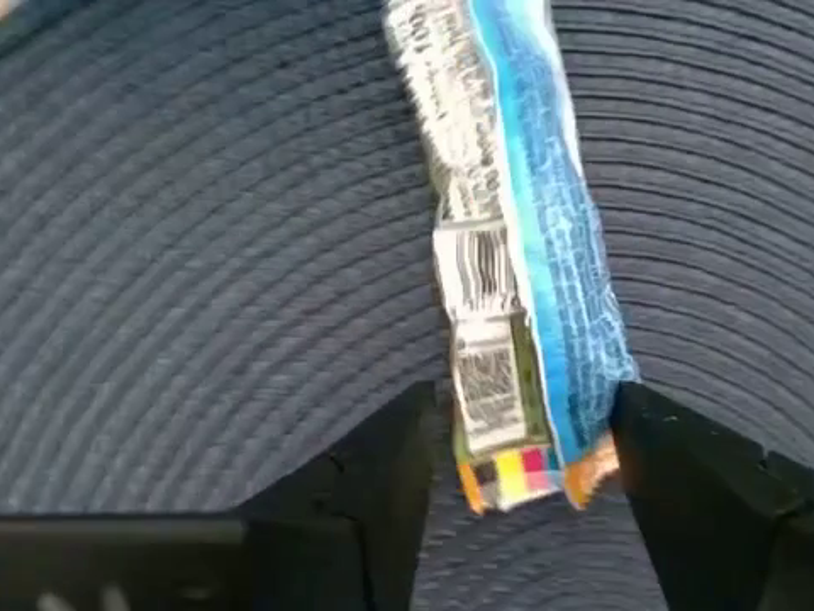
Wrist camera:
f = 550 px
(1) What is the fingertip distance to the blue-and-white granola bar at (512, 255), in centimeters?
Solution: The blue-and-white granola bar at (512, 255) is 2.9cm away.
